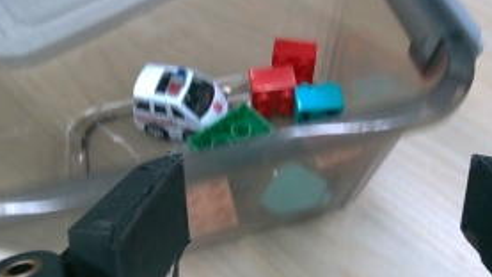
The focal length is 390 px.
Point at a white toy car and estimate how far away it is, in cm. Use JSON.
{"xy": [180, 105], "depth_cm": 24.8}
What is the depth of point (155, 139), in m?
0.279
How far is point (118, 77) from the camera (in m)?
0.310
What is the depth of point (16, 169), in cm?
26.7
